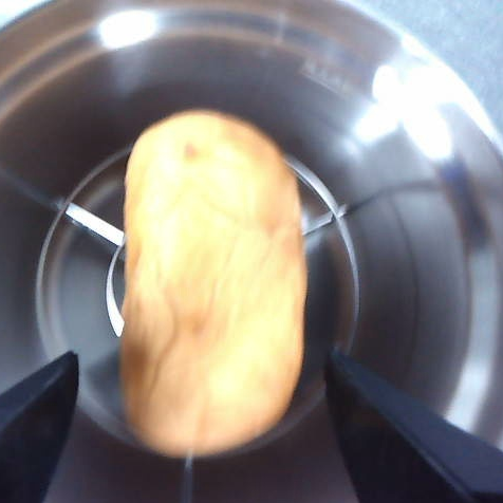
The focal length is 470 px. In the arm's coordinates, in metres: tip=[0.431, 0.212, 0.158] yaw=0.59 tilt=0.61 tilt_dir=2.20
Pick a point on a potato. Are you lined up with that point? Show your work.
Potato: at (212, 318)
Going straight down, the gripper lands at: (204, 366)
Error right in the picture ≈ 0.001 m
Error up in the picture ≈ 0.011 m
Picture right, in the arm's axes = (cos(yaw), sin(yaw)) = (cos(0.59), sin(0.59)) = (0.831, 0.556)
Picture up, in the arm's axes = (-sin(yaw), cos(yaw)) = (-0.556, 0.831)
Move = error right · picture right + error up · picture up = 0.001 · (0.831, 0.556) + 0.011 · (-0.556, 0.831) = (-0.005, 0.010) m
Goal = tip + move = (0.431, 0.212) + (-0.005, 0.010) = (0.426, 0.222) m
Length of the move = √((-0.005)² + 0.010²) = 0.011 m
Lined up (within 0.02 m)? 0.011 < 0.02, so yes
